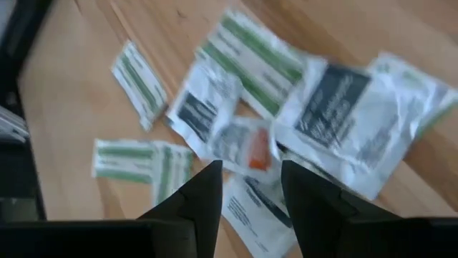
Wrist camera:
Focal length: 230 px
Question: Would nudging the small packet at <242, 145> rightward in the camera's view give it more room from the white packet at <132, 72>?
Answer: Yes.

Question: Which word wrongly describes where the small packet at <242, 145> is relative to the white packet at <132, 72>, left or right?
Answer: Left.

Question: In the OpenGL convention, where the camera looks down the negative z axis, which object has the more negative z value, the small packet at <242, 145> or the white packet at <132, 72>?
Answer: The white packet.

